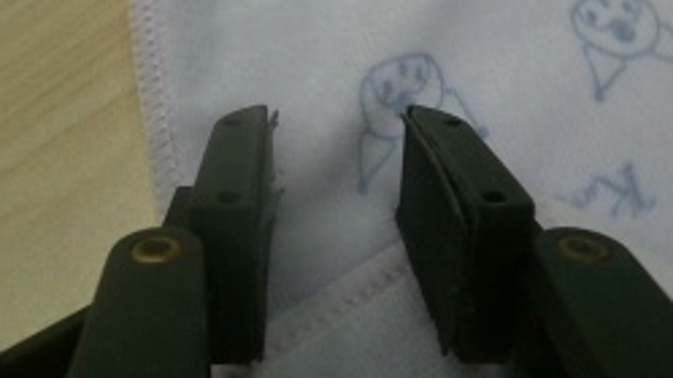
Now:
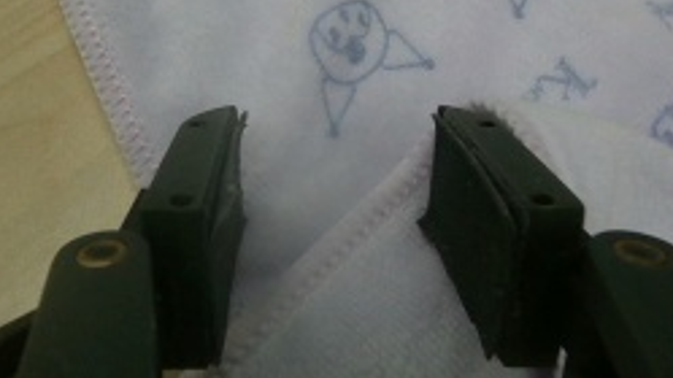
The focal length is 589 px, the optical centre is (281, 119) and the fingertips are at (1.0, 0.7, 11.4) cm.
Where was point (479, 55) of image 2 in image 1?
[540, 133]
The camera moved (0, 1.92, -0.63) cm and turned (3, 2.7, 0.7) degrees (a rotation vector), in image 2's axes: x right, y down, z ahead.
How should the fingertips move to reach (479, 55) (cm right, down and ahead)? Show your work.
Same point in image 1: (540, 133)
Lens distortion: small
With the camera's turn undone = (540, 133) rotated by (-3, -2.7, -0.7) degrees = (508, 160)
Disparity in y = 160 − 55 = 105 px
Pixels from centre = 160 − 119 = 41 px
Depth = (focal length × move down − pixels from centre × move ahead) / disparity = (589 × 1.92 − 41 × (-0.63)) / 105 = (1130.88 − (-25.83)) / 105 = 1156.71 / 105 = 11.0 cm
Right of the camera = (x − centre x) × depth / focal length = (479 − 281) × 11.0 / 589 = 3.7 cm
Down from the camera = (y − centre y) × depth / focal length = (55 − 119) × 11.0 / 589 = -1.2 cm
Offset = (right, down, depth) − fingertips = (3.7, -1.2, 11.0) − (1.0, 0.7, 11.4) = (2.7, -1.9, -0.4) cm
If I closed now, would that point be between the fingertips? no
